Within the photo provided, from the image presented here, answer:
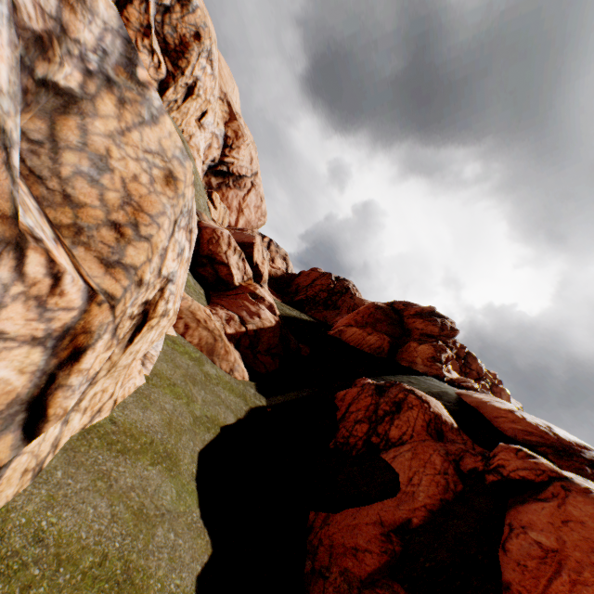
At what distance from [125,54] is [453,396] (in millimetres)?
20020

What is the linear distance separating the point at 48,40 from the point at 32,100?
80cm

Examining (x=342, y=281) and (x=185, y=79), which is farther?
(x=342, y=281)

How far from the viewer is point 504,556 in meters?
8.52

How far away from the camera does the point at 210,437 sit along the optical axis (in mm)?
11125

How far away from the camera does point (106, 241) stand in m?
4.95

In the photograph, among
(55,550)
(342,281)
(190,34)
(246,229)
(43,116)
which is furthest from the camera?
(342,281)

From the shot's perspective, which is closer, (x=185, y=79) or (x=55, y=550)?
(x=55, y=550)

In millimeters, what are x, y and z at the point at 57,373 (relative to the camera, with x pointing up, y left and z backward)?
(-1162, 3641, -4508)

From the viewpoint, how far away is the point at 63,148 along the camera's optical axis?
4.53 metres

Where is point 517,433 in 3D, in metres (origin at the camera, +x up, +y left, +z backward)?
(-6.26, -10.07, -13.57)

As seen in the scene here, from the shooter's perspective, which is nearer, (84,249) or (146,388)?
(84,249)

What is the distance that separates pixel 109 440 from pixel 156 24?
48.0m

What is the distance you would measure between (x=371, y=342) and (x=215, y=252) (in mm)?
16972

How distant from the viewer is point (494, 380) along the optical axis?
246 feet

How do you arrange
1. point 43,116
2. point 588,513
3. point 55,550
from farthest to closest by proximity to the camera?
1. point 588,513
2. point 55,550
3. point 43,116

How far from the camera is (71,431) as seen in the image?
21.1 feet

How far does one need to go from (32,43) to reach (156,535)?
9.21 metres

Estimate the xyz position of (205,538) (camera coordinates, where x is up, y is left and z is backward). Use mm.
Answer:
(-6395, 2418, -7855)

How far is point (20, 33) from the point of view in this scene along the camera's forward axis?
135 inches

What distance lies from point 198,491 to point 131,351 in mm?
4836

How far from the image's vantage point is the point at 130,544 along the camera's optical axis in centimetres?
630

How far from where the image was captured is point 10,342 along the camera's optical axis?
3.75 m
